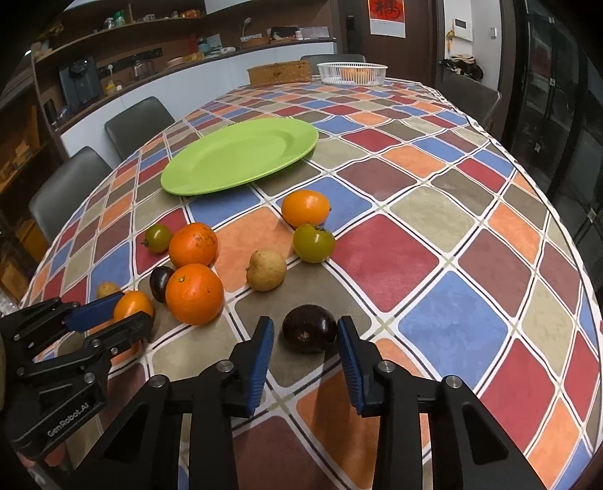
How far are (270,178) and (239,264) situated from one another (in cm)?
11.9

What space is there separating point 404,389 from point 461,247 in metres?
0.14

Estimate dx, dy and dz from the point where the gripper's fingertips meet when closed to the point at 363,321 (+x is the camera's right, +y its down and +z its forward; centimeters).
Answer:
(3.4, 0.1, 0.5)

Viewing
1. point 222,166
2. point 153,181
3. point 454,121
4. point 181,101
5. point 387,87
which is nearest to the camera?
point 222,166

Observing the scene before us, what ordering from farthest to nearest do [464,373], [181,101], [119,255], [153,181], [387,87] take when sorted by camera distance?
[181,101]
[387,87]
[153,181]
[119,255]
[464,373]

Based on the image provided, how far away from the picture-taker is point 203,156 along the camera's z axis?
0.992 ft

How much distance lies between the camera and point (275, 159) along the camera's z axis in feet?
0.83

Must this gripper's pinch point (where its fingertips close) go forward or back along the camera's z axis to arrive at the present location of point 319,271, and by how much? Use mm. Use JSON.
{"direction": "forward", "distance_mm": 31}

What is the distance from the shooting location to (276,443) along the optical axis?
0.308 feet

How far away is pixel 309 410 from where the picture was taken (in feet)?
0.34

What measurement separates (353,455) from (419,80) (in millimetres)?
2581

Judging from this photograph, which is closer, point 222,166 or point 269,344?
point 269,344

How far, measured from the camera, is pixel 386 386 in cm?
6.9

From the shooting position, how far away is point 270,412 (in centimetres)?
10.6

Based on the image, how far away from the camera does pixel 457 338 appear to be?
0.386ft

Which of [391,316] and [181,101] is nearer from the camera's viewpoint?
[391,316]

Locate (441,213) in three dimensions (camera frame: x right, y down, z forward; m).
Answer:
(0.126, -0.043, 0.186)

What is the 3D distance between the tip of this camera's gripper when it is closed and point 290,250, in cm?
6.4

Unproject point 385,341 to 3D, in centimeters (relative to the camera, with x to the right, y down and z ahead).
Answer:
(4.7, 4.8, 12.5)

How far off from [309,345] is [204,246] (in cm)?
9.9

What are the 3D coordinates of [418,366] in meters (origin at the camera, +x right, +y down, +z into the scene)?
(0.065, 0.061, 0.112)

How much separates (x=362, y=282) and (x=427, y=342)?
5.8 cm

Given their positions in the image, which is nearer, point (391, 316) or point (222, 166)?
point (391, 316)

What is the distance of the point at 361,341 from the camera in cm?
9.7

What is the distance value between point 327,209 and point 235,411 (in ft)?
0.48

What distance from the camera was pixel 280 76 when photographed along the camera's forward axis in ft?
2.33

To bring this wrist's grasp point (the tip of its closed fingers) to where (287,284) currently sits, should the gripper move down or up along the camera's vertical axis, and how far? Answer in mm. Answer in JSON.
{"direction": "up", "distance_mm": 20}
